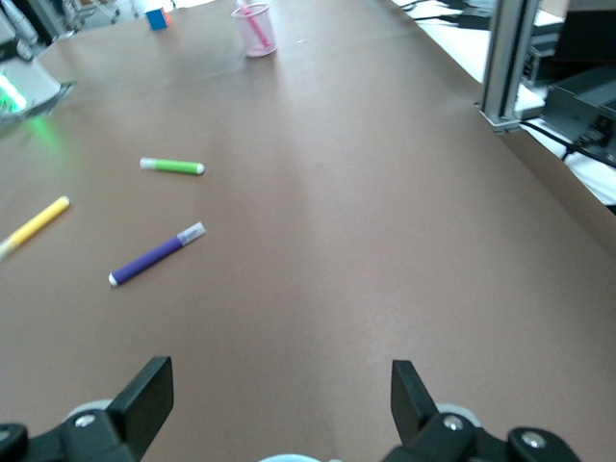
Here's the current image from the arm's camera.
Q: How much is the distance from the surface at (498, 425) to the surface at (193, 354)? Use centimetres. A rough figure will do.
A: Around 28 cm
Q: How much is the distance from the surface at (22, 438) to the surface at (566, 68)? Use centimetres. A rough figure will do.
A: Around 75 cm
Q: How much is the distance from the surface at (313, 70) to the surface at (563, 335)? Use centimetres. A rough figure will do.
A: Around 70 cm
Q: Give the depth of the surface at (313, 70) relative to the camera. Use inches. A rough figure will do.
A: Around 32 in
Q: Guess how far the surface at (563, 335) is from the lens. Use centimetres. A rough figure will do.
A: Around 33 cm
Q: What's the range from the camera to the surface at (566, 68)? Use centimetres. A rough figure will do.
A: Around 58 cm
